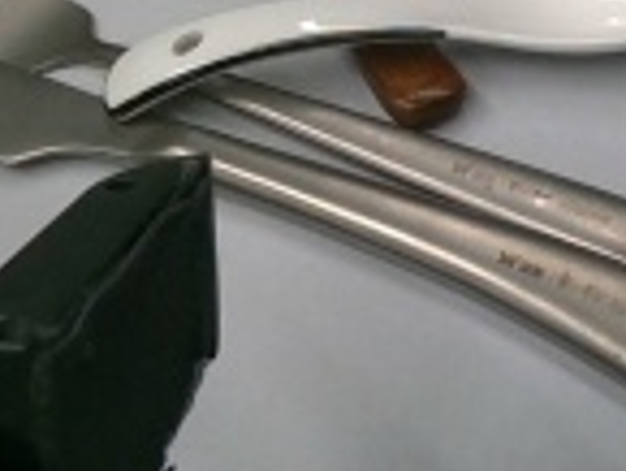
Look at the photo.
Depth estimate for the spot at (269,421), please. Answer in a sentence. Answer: It's roughly 5.9 inches from the lens.
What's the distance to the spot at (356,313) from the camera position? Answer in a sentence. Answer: It's 6.1 inches away.
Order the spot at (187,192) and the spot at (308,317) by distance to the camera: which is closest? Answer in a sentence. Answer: It looks like the spot at (187,192) is nearer.
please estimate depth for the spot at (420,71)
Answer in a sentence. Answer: It's roughly 6.9 inches from the lens.
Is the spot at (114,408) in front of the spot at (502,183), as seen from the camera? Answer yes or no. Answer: Yes.
